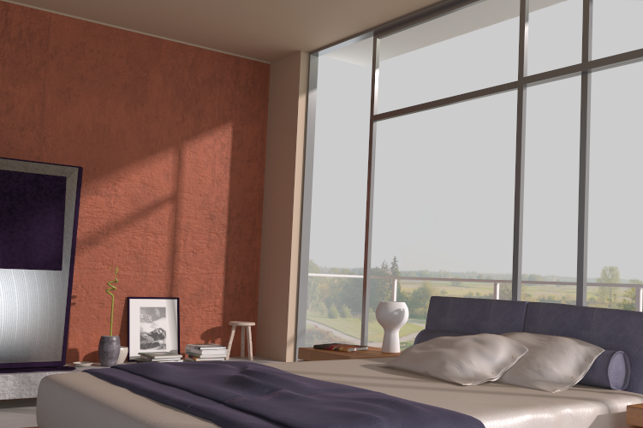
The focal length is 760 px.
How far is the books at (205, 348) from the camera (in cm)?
663.4
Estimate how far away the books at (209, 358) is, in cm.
660.6
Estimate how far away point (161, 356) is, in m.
6.38
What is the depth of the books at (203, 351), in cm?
662.7
